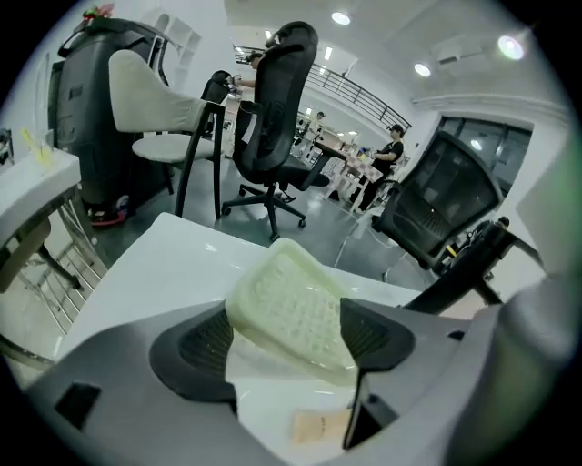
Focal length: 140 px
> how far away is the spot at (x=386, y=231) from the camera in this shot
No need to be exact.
That's 0.7 m.
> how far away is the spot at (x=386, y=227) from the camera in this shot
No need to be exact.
That's 0.6 m.
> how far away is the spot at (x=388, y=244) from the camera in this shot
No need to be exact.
That's 1.6 m.
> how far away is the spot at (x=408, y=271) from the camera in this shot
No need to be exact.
That's 1.4 m.
